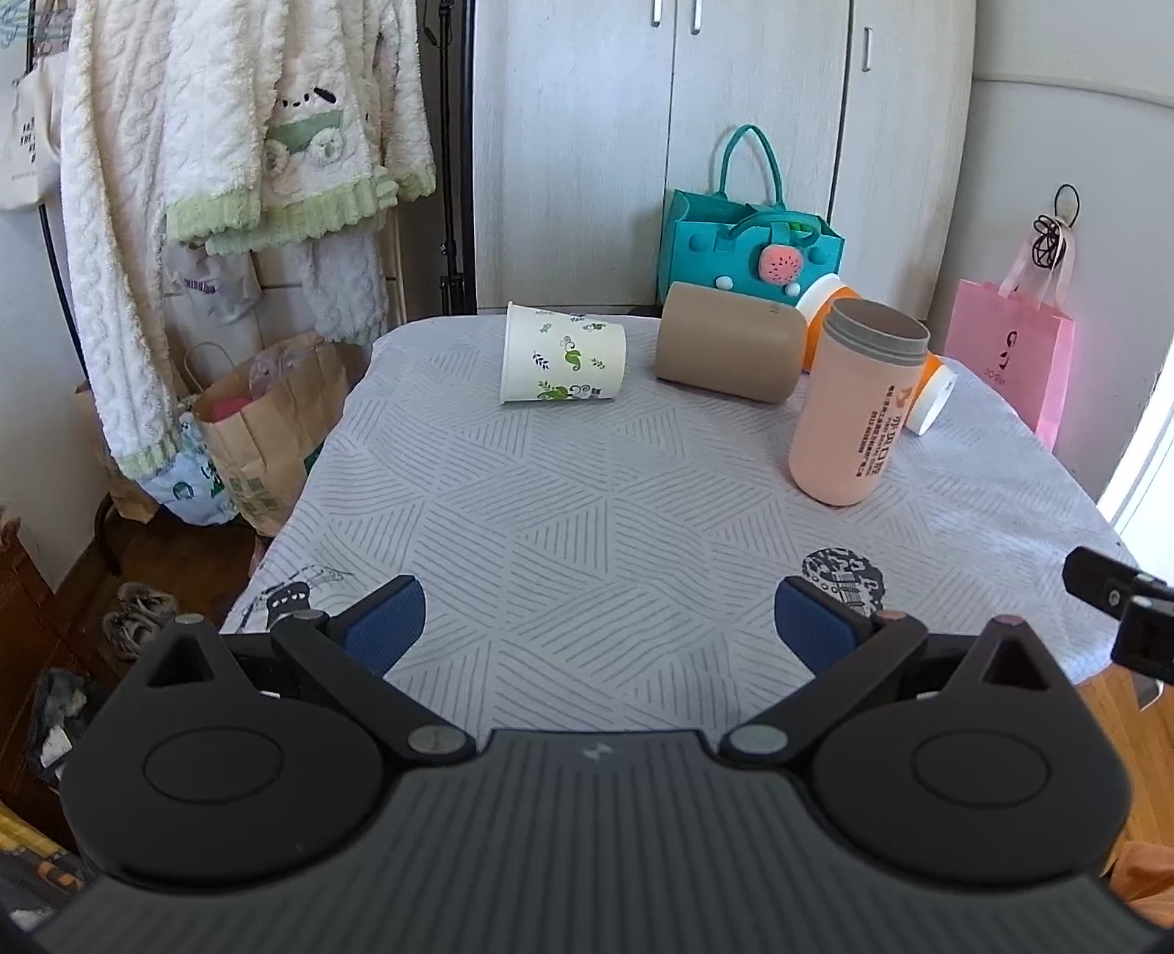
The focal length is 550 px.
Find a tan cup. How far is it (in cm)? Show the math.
Position in the image: (727, 343)
Opposite edges: (720, 391), (741, 295)
Size in the image = sqrt((741 - 720)**2 + (391 - 295)**2) = 98 px
True size ~ 7.2 cm
Depth = focal length * true size / size in the image = 550 * 7.2 / 98 = 40.4 cm
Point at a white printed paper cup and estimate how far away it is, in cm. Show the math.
Position in the image: (556, 356)
Opposite edges: (504, 352), (624, 362)
Size in the image = sqrt((624 - 504)**2 + (362 - 352)**2) = 120 px
True size ~ 8.0 cm
Depth = focal length * true size / size in the image = 550 * 8.0 / 120 = 36.7 cm
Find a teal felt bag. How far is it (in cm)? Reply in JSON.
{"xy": [715, 240], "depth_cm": 78.9}
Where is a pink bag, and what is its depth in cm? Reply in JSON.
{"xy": [1012, 339], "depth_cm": 79.3}
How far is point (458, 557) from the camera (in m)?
0.264
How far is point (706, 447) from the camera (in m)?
0.355
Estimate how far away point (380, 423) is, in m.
0.346
